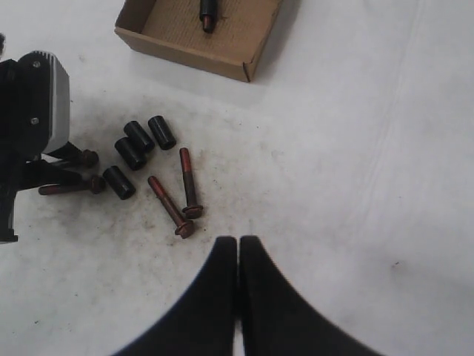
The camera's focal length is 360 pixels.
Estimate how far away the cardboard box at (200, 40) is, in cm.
40.1
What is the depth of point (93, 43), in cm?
43.7
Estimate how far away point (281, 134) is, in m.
0.371
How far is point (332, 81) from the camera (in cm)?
37.7
